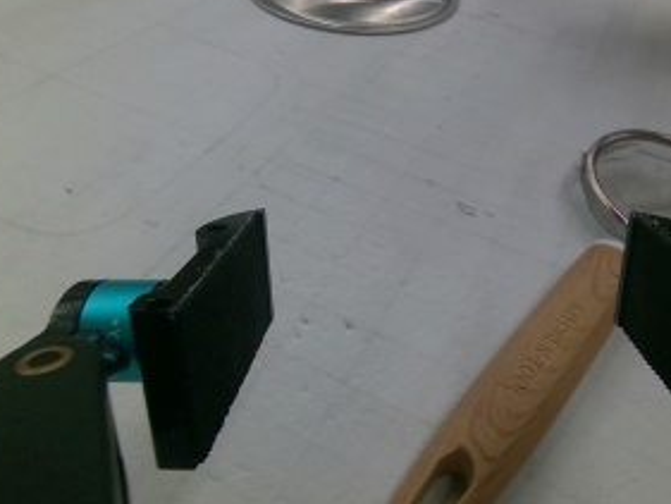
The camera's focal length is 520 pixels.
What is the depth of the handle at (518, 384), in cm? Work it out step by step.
True span ≈ 2.2 cm
Opposite edges: (489, 363), (557, 412)
Span in pixels = √((557 − 489)² + (412 − 363)²) = 84 px
Distance = focal length × true span / span in pixels = 520 × 2.2 / 84 = 13.6 cm
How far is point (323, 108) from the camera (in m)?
0.258
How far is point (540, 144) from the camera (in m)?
0.256
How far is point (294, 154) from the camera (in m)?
0.231
